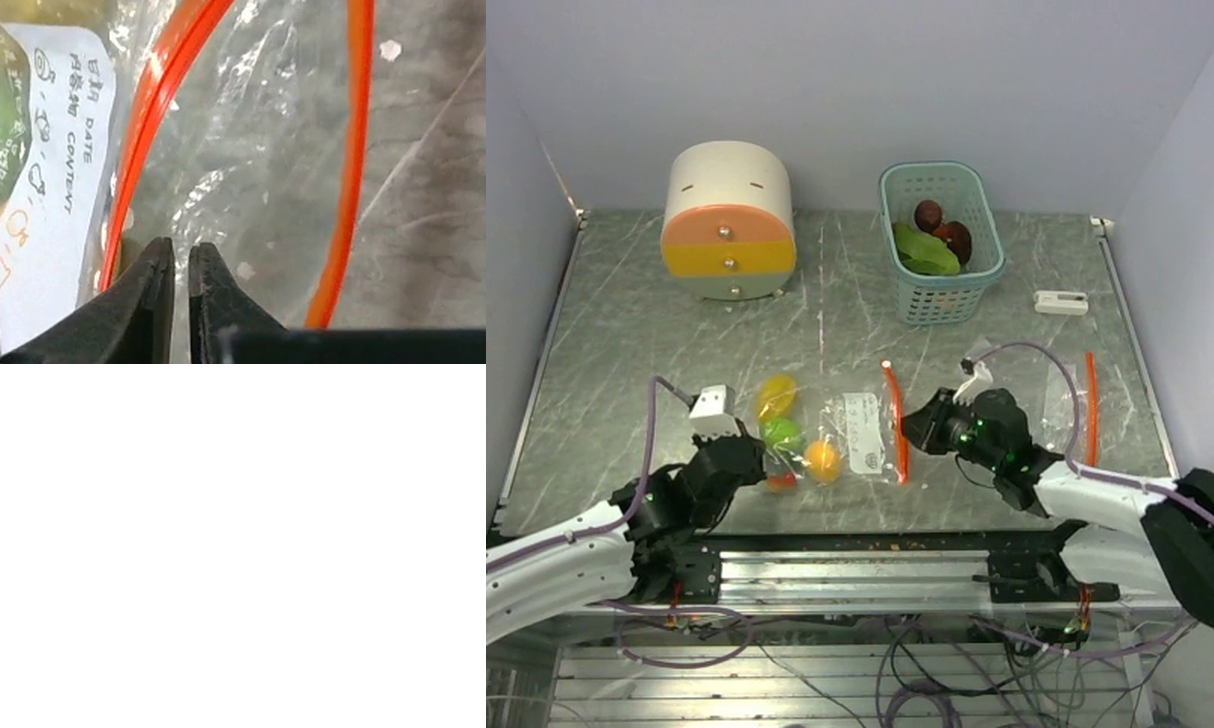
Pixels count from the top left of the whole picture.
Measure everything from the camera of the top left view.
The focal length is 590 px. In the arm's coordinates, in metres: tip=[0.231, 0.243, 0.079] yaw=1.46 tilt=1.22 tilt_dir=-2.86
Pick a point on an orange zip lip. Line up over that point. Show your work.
Orange zip lip: at (362, 50)
Spot straight below the gripper: (340, 255)
Error right in the image ≈ 0.011 m
Error up in the image ≈ 0.069 m
Image right, in the arm's axes = (cos(yaw), sin(yaw)) = (cos(1.46), sin(1.46)) = (0.111, 0.994)
Image up, in the arm's axes = (-sin(yaw), cos(yaw)) = (-0.994, 0.111)
Move = error right × image right + error up × image up = 0.011 × (0.111, 0.994) + 0.069 × (-0.994, 0.111) = (-0.067, 0.019) m
New position = tip + move = (0.231, 0.243) + (-0.067, 0.019) = (0.164, 0.262) m
Length of the move = √((-0.067)² + 0.019²) = 0.070 m
Lined up to begin with (within 0.02 m)? 0.070 ≥ 0.02, so no
